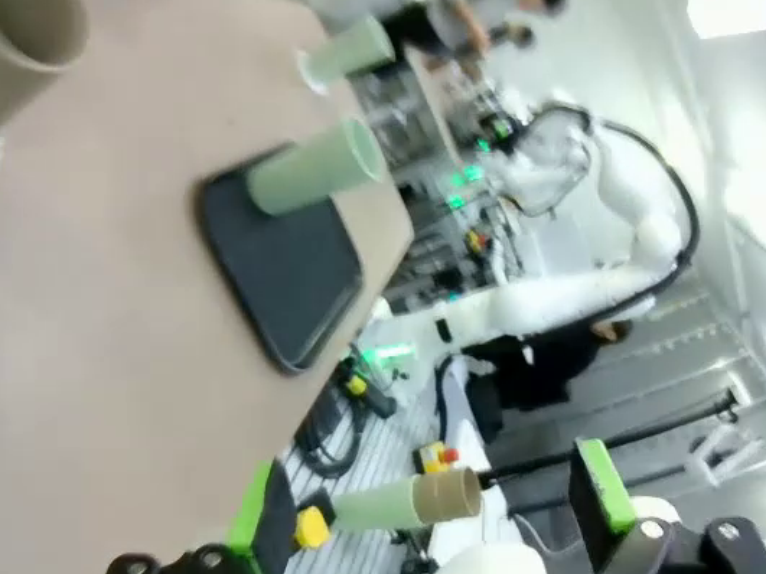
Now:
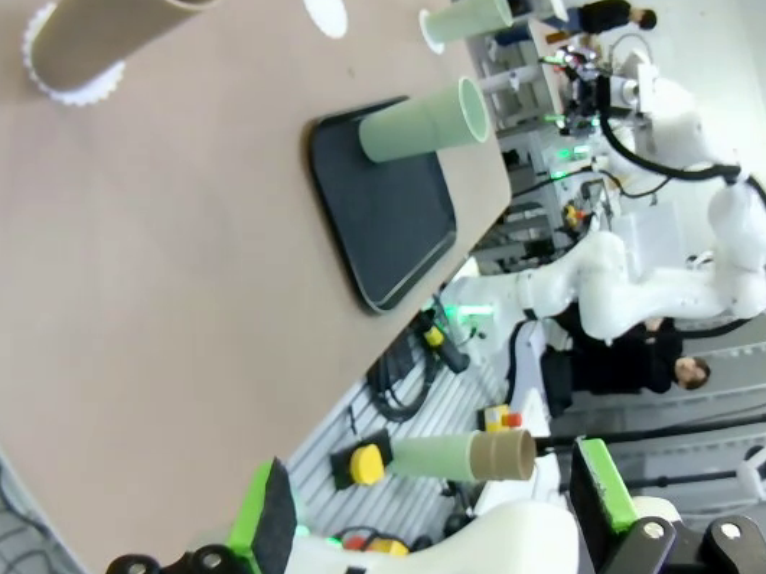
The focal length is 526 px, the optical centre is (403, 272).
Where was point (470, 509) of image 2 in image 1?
[424, 553]
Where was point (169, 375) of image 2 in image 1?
[84, 475]
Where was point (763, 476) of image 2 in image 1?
[712, 465]
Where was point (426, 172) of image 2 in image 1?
[324, 218]
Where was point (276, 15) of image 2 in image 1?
[151, 72]
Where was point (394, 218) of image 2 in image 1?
[296, 271]
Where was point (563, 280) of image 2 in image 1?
[475, 307]
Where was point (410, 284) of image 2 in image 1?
[325, 337]
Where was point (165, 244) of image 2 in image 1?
[58, 333]
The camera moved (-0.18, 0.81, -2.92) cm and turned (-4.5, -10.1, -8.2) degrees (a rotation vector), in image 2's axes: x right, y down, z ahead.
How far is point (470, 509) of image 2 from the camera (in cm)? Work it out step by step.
Same point in image 1: (424, 553)
Lens distortion: too large to triangulate
Depth ≈ 101.7 cm
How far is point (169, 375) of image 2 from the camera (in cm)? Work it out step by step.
Same point in image 1: (84, 475)
Lens distortion: too large to triangulate
Depth ≈ 39.5 cm
